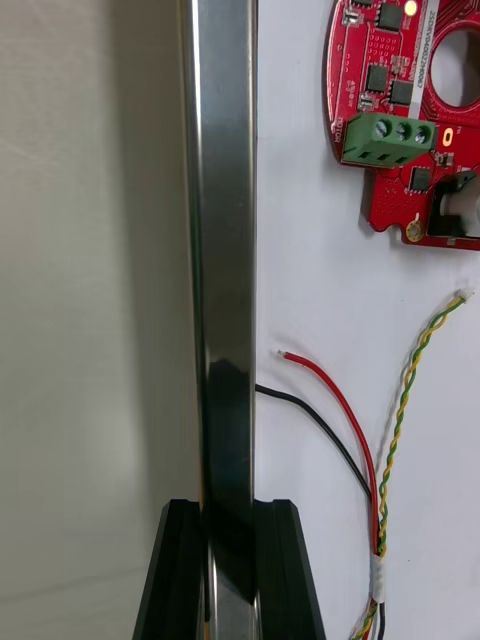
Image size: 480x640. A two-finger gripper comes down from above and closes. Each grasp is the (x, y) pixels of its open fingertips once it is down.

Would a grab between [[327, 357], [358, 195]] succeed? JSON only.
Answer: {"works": false, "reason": "misses"}

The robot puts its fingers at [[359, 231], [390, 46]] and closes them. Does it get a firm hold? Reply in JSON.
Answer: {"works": true}

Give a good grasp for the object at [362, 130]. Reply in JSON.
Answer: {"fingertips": [[371, 198], [384, 86]]}

